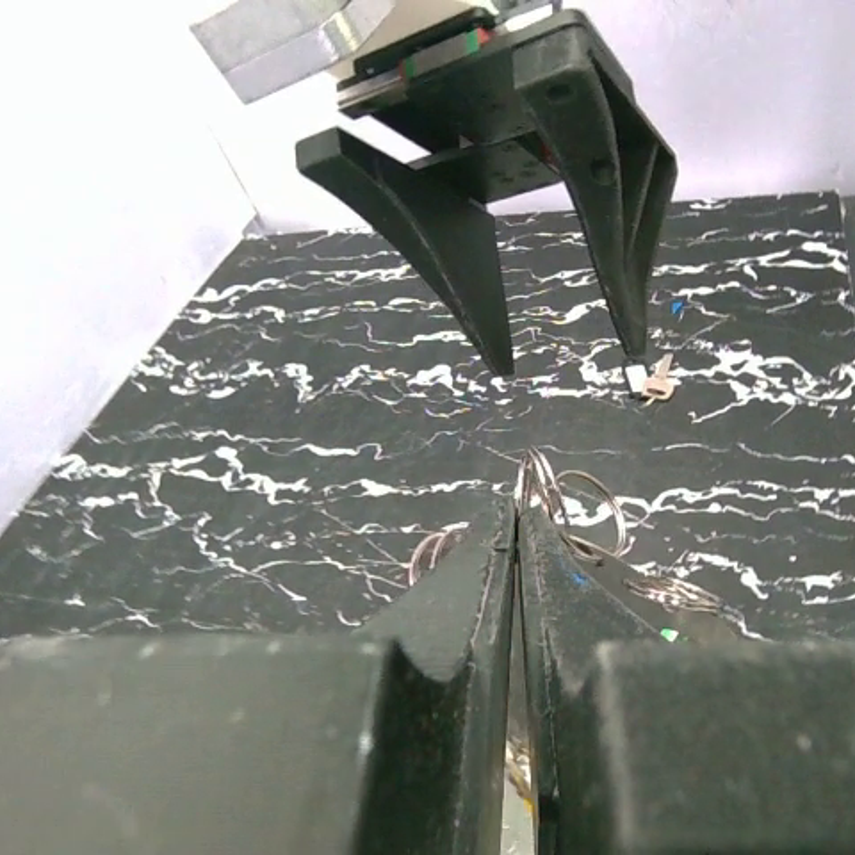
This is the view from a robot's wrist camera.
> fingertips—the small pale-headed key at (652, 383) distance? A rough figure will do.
42 cm
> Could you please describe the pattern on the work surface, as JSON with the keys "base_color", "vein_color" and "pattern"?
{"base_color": "black", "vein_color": "white", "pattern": "marble-like veins"}
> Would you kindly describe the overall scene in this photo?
Two dark robot grippers are working over a black surface with white veins, with pale walls behind it. Some metal rings are at the tips of the nearer gripper, and a small key lies on the surface near the other gripper.
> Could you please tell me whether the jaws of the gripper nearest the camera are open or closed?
The nearest gripper's jaws are closed, with their tips pressed together.
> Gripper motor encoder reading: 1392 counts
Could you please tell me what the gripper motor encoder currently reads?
1392 counts
